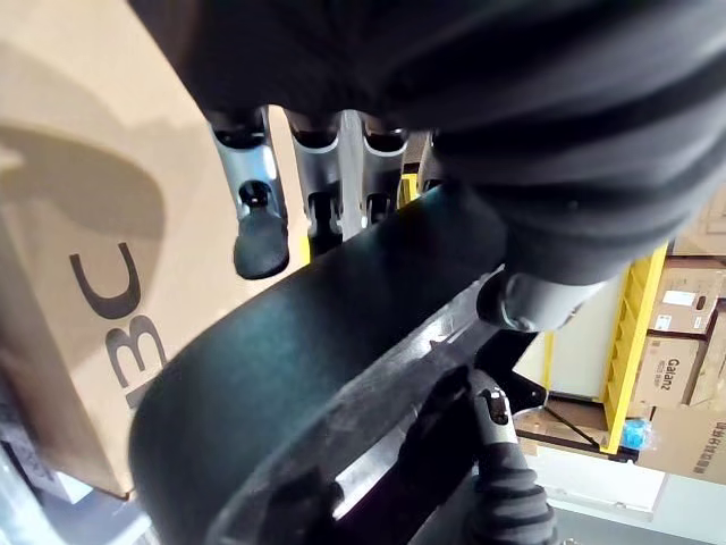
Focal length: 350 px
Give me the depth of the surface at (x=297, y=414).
11.2 centimetres
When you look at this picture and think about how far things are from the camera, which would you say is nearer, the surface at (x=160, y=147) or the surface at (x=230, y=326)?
the surface at (x=230, y=326)
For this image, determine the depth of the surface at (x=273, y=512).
14.7 centimetres
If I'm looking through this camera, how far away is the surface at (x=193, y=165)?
25.9 centimetres
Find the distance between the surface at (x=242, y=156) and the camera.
10.7 centimetres
